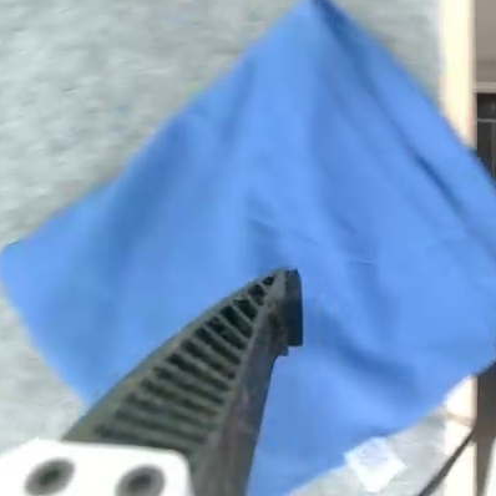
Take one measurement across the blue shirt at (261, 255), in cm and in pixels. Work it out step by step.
Actual span ≈ 16.5 cm
Edge pixels: (158, 132), (405, 428)
Span in the image = √((405 − 158)² + (428 − 132)²) = 386 px
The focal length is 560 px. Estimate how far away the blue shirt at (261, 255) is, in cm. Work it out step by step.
Distance = focal length × actual span ÷ span in the image = 560 × 16.5 ÷ 386 = 23.9 cm
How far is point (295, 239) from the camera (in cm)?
24.2
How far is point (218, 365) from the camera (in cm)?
9.9
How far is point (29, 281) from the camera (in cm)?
24.9
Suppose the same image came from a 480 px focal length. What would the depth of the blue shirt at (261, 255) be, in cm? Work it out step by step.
Distance = focal length × actual span ÷ span in the image = 480 × 16.5 ÷ 386 = 20.5 cm
